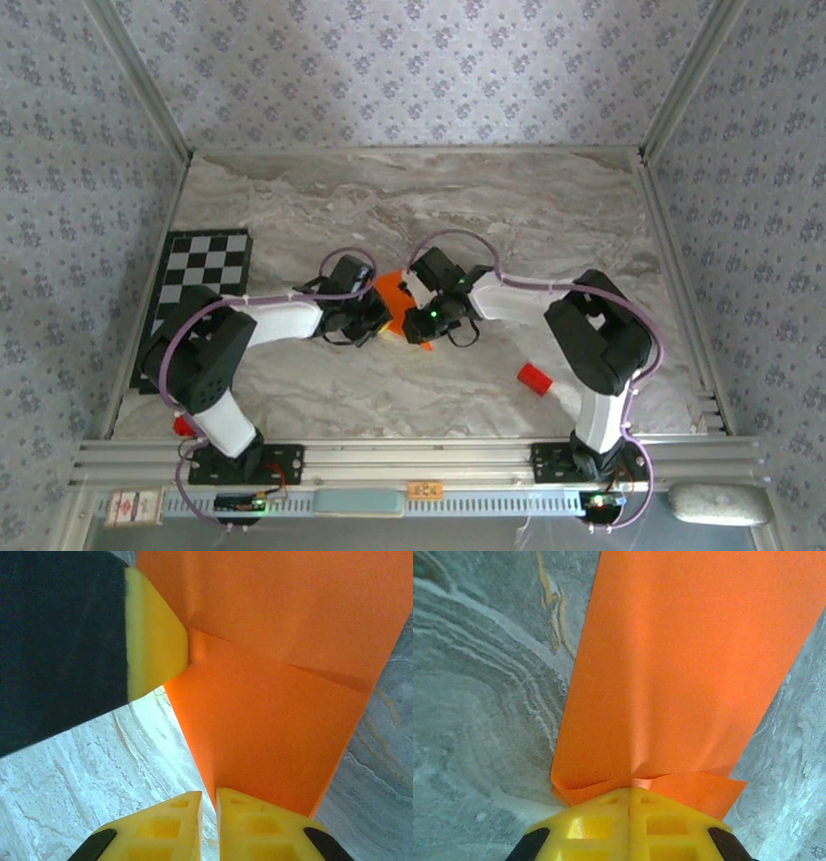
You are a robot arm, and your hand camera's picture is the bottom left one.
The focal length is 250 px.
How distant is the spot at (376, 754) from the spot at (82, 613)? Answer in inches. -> 4 in
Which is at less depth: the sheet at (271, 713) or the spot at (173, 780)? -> the sheet at (271, 713)
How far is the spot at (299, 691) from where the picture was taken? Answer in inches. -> 3 in
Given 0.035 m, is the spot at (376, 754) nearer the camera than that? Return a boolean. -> false
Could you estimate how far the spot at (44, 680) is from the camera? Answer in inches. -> 2 in
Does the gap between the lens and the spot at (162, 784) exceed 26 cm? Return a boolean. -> false
